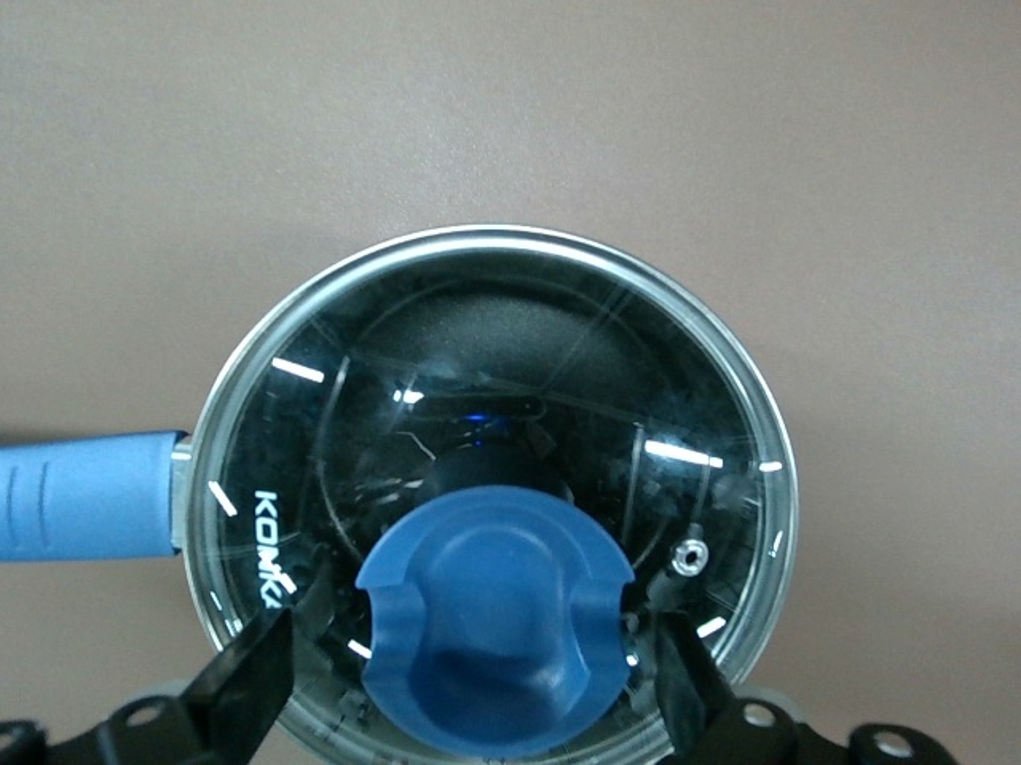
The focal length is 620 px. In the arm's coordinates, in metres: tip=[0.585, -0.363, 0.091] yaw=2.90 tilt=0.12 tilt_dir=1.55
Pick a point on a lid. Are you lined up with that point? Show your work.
Lid: at (449, 349)
Going straight down, the gripper lands at: (476, 622)
Gap right in the image ~ -0.008 m
Gap up in the image ~ 0.068 m
Image right, in the arm's axes = (cos(yaw), sin(yaw)) = (cos(2.90), sin(2.90)) = (-0.971, 0.239)
Image up, in the arm's axes = (-sin(yaw), cos(yaw)) = (-0.239, -0.971)
Move = gap right * image right + gap up * image up = -0.008 * (-0.971, 0.239) + 0.068 * (-0.239, -0.971) = (-0.008, -0.068) m
Goal = tip + move = (0.585, -0.363) + (-0.008, -0.068) = (0.577, -0.431) m
Length of the move = sqrt((-0.008)**2 + (-0.068)**2) = 0.068 m
Lined up (within 0.02 m)? 0.068 >= 0.02, so no
